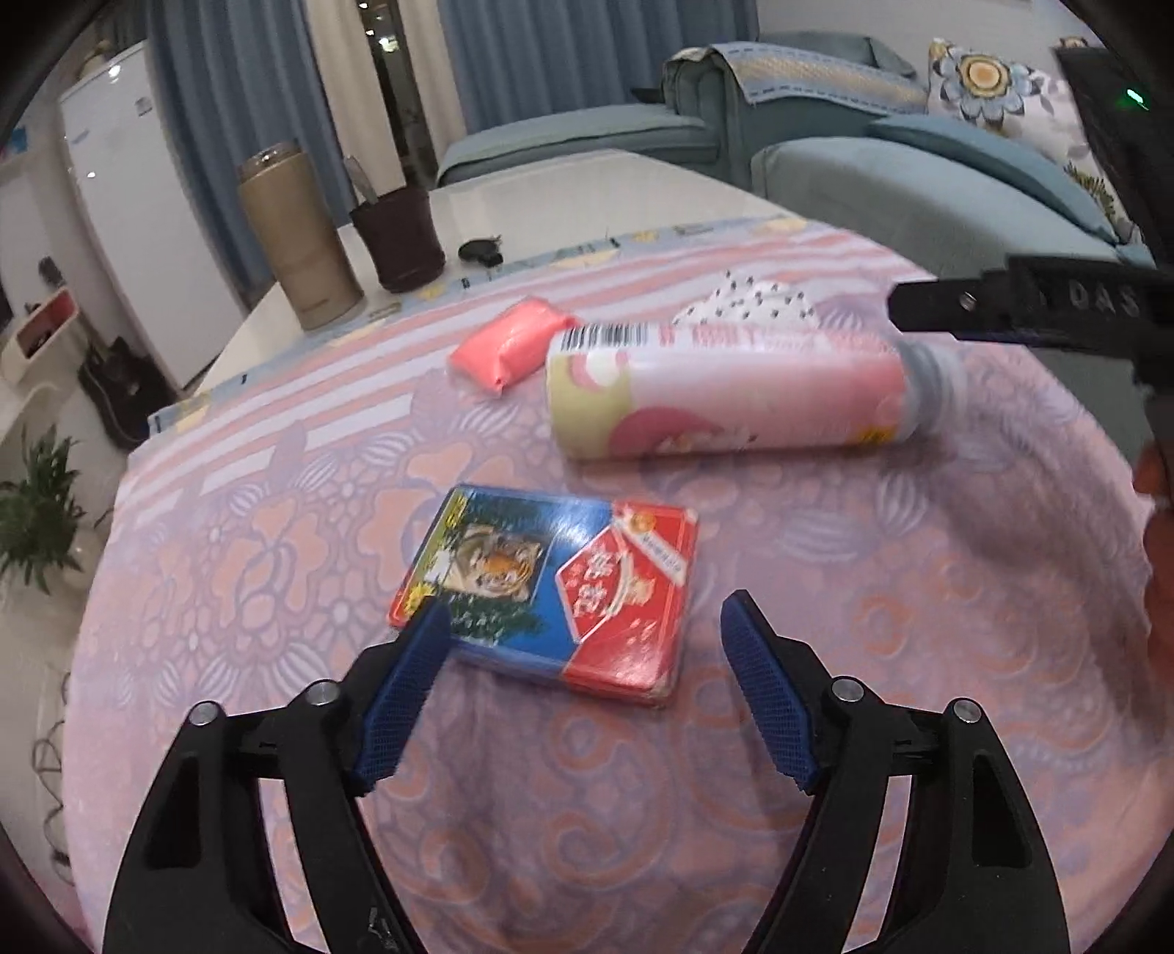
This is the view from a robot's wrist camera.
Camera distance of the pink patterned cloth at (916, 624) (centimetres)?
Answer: Approximately 11.4 cm
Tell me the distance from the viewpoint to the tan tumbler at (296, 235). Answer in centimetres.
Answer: Approximately 28.1 cm
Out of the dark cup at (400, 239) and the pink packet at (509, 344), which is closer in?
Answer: The pink packet
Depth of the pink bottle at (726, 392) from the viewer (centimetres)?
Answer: Approximately 14.2 cm
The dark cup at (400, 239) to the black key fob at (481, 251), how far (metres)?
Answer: Approximately 0.078 m
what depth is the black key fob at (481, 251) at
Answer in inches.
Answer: Approximately 14.6 in
